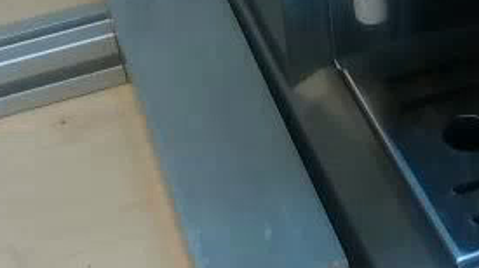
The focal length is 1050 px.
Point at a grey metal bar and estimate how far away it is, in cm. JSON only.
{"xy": [263, 249], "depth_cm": 37.0}
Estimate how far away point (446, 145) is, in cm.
38.7
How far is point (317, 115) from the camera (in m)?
0.41
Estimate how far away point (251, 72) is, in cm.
43.2
